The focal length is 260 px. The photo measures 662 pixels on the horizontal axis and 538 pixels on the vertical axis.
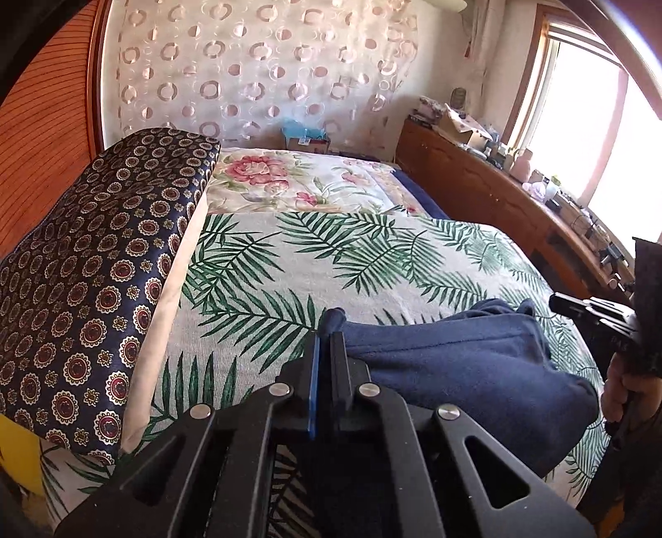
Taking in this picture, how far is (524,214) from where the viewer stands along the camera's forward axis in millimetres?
1032

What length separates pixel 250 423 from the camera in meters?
0.06

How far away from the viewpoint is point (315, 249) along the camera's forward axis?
0.846 feet

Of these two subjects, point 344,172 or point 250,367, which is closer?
point 250,367

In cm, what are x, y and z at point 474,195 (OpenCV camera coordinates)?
(93.2, -51.5, 133.8)

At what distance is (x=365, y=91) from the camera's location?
154.6 centimetres

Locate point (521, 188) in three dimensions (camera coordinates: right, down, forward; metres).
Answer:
(1.103, -0.500, 1.051)

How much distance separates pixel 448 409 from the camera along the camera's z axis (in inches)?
2.52

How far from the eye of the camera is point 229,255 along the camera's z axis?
0.23m

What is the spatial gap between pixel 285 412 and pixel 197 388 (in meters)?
0.10

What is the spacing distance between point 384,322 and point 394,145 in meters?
2.16

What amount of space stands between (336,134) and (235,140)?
77.2 cm

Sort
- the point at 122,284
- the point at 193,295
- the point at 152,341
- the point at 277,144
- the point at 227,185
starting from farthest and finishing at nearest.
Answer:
the point at 277,144, the point at 227,185, the point at 193,295, the point at 152,341, the point at 122,284

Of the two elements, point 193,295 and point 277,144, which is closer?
point 193,295

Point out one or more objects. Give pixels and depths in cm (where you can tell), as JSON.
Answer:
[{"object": "palm-leaf bedspread", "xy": [289, 269], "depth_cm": 23.1}, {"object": "floral sheet", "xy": [289, 177], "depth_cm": 96.4}, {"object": "dark patterned cushion", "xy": [103, 269], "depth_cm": 9.8}, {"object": "navy blue garment", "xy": [455, 364]}, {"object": "wooden dresser", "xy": [475, 186], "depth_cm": 131.6}]

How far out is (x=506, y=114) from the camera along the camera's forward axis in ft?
4.14

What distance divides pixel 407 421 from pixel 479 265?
312 mm

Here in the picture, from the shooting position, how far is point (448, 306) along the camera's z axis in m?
0.24
